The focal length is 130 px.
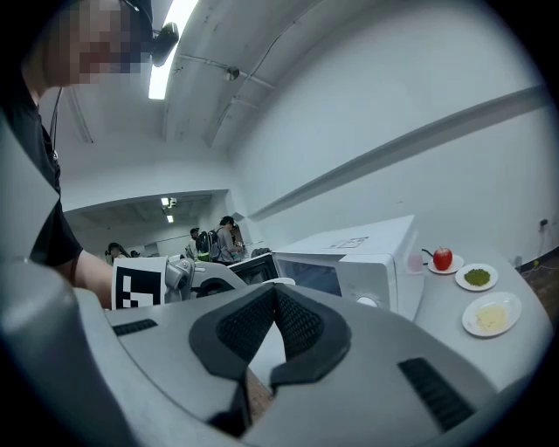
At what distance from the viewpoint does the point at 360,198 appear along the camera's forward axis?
1182 mm

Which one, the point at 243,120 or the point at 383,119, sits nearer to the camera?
the point at 383,119

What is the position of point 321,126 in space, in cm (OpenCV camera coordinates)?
(45.2, -99.0, 116.5)

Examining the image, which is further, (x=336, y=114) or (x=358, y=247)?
(x=336, y=114)

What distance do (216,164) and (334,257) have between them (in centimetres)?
288.0

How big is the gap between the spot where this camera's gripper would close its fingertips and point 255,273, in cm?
42.2

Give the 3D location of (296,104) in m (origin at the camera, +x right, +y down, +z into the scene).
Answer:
(0.219, -1.420, 1.287)

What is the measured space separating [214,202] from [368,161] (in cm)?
415.4

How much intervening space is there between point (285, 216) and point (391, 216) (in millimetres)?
1377

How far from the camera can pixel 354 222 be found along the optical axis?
127.4 cm

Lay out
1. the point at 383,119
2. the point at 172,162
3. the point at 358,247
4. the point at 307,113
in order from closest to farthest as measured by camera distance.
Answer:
1. the point at 358,247
2. the point at 383,119
3. the point at 307,113
4. the point at 172,162

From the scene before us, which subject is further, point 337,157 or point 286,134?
point 286,134

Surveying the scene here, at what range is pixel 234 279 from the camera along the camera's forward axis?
0.610ft

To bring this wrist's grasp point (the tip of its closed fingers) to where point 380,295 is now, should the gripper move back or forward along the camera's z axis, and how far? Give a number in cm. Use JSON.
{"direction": "forward", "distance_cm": 3.6}

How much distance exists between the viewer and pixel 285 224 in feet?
6.686

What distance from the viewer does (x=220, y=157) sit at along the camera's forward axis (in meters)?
2.534

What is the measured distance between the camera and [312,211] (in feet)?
5.362

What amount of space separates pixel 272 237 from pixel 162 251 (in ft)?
14.423

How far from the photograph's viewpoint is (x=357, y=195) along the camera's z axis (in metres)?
1.192

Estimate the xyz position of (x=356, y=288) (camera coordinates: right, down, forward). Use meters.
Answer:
(0.126, 0.109, 0.180)

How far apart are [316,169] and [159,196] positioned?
247.1 cm

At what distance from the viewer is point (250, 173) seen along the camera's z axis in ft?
7.284

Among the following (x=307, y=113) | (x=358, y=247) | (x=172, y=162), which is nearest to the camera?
(x=358, y=247)

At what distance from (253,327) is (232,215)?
8.913ft

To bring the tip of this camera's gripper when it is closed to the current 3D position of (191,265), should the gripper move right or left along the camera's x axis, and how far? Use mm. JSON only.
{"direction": "left", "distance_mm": 110}

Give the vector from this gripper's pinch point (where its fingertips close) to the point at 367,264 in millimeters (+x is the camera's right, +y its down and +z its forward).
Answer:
(129, 8, 50)

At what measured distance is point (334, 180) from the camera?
4.404 feet
